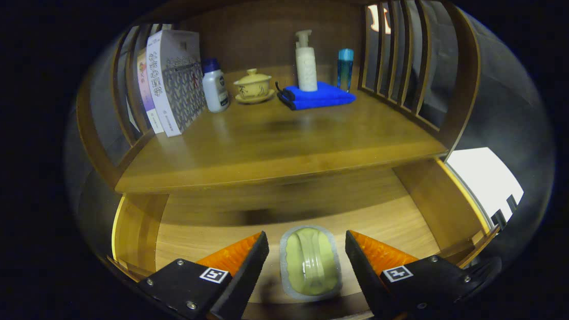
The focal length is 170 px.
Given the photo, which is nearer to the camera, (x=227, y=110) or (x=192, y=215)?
(x=192, y=215)

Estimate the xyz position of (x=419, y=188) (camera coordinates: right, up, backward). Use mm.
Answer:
(218, -52, -204)

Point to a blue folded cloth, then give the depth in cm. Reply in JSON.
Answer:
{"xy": [319, 97], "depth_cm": 29.3}

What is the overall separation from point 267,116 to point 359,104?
195 millimetres

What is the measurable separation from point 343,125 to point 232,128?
17.2 cm

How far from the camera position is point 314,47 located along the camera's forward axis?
348 mm

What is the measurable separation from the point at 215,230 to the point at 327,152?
21.3 cm

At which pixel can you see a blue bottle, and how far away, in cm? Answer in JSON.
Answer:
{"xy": [345, 69], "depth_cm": 31.2}

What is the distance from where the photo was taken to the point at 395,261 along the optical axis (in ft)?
0.22

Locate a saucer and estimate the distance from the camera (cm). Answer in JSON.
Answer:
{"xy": [255, 99], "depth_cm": 33.2}

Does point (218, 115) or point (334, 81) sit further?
point (334, 81)

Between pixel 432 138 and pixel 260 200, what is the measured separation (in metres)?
0.31

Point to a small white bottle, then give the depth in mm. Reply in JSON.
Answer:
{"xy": [215, 87], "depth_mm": 290}

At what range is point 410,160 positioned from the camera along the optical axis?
159 millimetres

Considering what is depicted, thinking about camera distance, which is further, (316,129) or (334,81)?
(334,81)

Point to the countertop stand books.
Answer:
(173, 82)

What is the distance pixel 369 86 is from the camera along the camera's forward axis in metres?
0.39

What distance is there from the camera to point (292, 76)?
40.5cm

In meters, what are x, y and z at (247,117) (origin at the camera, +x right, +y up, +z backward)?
(-0.066, 0.086, -0.284)

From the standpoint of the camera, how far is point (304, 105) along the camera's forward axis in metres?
0.29

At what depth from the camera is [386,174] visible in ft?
0.92

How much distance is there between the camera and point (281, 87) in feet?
1.39

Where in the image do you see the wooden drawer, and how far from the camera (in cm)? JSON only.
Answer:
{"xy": [413, 225], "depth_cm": 18.4}
